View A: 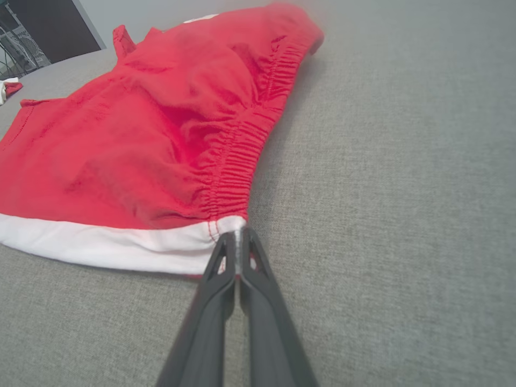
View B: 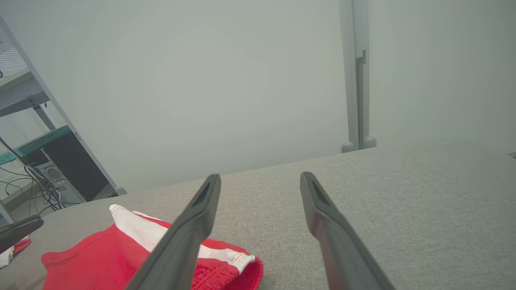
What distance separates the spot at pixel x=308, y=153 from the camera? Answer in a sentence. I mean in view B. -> The estimated depth of the spot at pixel x=308, y=153 from the camera is 66.0 centimetres.
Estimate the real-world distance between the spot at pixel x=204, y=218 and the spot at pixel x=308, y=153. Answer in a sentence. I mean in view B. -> The 3D distance between the spot at pixel x=204, y=218 and the spot at pixel x=308, y=153 comes to 61.1 centimetres.
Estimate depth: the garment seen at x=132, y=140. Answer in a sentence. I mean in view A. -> Along the camera's viewing axis, the garment seen at x=132, y=140 is 16.5 centimetres out.
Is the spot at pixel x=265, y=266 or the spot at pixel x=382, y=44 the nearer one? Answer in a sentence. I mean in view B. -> Between the spot at pixel x=382, y=44 and the spot at pixel x=265, y=266, the nearer to the camera turns out to be the spot at pixel x=265, y=266.
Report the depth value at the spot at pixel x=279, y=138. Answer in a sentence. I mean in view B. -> Relative to the camera, the spot at pixel x=279, y=138 sits at a depth of 64.6 centimetres.
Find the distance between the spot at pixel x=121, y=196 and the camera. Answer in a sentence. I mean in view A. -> The estimated depth of the spot at pixel x=121, y=196 from the camera is 14.0 centimetres.
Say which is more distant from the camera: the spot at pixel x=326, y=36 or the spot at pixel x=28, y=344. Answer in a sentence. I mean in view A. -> Comparing the spot at pixel x=326, y=36 with the spot at pixel x=28, y=344, the object at greater depth is the spot at pixel x=326, y=36.
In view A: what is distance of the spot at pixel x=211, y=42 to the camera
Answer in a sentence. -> The spot at pixel x=211, y=42 appears at a camera distance of 18.5 centimetres.
